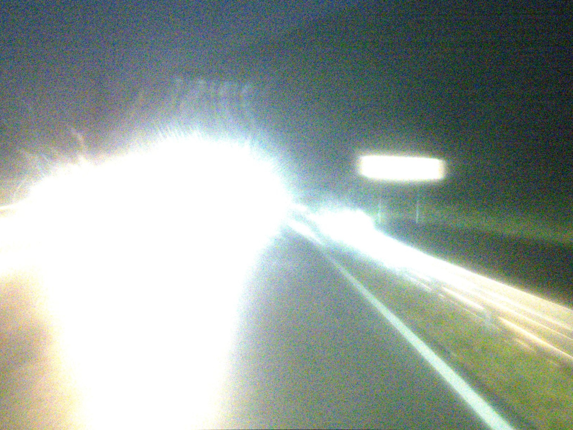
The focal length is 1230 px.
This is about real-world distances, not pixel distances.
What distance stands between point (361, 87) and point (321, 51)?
4.85 ft

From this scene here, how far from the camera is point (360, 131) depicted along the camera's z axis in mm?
33386

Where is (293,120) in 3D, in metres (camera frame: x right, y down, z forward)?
(0.19, -2.55, 33.35)

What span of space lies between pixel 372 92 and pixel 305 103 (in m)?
1.86

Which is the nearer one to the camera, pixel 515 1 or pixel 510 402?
pixel 510 402

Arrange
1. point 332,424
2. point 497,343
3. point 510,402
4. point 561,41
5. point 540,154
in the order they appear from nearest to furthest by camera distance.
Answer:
point 332,424 → point 510,402 → point 497,343 → point 540,154 → point 561,41

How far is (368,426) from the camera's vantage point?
811 centimetres

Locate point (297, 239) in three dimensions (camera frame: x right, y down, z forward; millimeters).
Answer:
(298, 672, 33520)

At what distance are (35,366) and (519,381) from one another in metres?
4.14

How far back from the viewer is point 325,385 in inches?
377

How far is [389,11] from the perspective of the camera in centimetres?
3298

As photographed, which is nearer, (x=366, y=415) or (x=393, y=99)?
(x=366, y=415)

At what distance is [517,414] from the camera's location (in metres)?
8.37

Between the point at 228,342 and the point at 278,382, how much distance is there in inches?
101

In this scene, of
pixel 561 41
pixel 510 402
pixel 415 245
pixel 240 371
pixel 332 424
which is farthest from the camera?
pixel 561 41

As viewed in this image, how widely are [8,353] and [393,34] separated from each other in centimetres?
2302

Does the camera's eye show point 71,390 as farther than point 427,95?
No

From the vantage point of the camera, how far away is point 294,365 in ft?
35.7

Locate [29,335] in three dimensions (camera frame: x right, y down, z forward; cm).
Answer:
(-279, 129, 1333)

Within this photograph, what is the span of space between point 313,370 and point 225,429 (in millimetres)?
2804

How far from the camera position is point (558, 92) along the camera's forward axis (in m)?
27.1

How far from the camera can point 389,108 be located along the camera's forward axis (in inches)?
1312

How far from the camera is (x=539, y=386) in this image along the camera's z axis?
31.0ft
